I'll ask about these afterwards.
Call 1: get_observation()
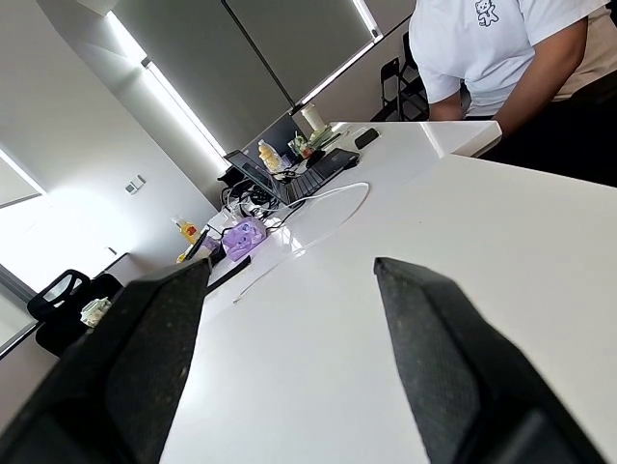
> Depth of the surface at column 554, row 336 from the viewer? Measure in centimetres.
17.6 centimetres
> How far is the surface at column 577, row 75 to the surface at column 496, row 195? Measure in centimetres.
68.4 centimetres
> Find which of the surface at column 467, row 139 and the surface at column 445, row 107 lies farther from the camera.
the surface at column 445, row 107
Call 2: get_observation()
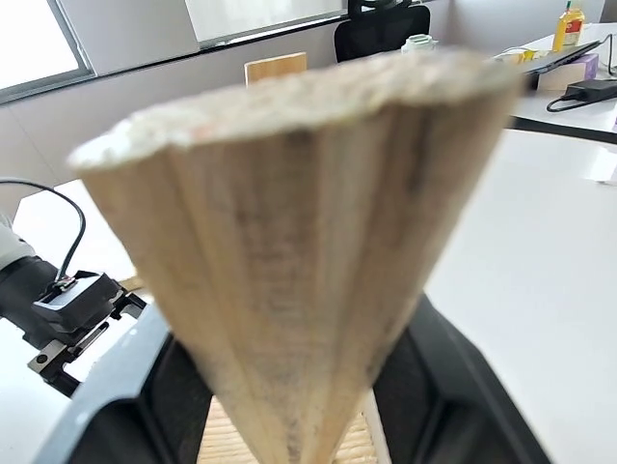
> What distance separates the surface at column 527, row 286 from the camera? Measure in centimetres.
28.7 centimetres
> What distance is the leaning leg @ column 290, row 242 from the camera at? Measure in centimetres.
4.8 centimetres
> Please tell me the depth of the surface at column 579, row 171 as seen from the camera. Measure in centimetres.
42.5 centimetres
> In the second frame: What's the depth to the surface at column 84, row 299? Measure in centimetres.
18.7 centimetres
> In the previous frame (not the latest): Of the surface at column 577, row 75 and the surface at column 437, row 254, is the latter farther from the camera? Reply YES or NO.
NO
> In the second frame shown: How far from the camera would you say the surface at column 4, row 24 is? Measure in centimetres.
103.4 centimetres
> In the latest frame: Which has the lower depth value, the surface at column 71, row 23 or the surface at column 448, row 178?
the surface at column 448, row 178
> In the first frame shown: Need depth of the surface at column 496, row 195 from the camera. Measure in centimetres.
30.9 centimetres
